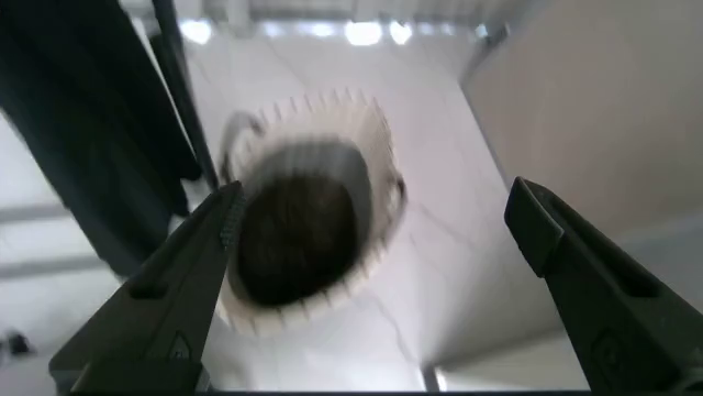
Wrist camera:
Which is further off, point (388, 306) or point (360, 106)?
point (388, 306)
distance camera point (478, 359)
111.5 cm
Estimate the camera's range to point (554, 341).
119.7 cm
